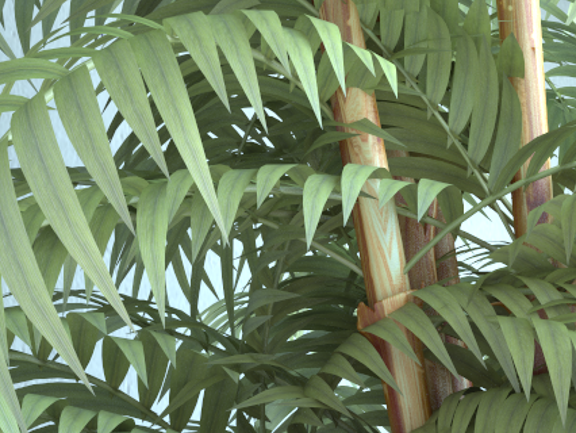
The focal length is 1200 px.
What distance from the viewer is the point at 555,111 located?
3.14 feet

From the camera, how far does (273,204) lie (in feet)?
2.17

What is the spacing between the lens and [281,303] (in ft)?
2.46

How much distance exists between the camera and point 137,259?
1.75ft

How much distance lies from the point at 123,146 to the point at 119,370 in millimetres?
278

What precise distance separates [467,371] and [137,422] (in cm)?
106

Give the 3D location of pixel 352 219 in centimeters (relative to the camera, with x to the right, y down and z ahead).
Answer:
(4, 0, 69)

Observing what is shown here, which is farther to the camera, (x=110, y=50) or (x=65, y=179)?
(x=110, y=50)

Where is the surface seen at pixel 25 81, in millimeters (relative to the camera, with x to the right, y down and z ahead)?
(-370, -189, 1735)

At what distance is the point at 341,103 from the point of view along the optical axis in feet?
2.10

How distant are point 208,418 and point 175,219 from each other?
12cm

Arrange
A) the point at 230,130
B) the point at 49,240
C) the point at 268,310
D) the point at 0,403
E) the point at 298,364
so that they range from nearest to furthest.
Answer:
the point at 0,403 → the point at 49,240 → the point at 268,310 → the point at 298,364 → the point at 230,130

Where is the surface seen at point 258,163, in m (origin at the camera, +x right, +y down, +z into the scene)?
(-0.02, -0.04, 0.81)

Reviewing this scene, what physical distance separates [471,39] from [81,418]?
10.7 inches

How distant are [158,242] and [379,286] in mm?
148

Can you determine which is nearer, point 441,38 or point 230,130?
point 441,38

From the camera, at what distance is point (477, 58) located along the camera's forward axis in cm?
63

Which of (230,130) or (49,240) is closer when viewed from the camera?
(49,240)

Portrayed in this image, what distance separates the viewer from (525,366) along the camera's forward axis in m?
0.52

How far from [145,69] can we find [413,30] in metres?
0.20

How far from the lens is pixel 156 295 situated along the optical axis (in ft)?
1.71

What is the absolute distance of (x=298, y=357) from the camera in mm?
778

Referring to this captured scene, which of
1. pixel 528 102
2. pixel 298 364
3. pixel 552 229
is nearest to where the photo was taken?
pixel 552 229
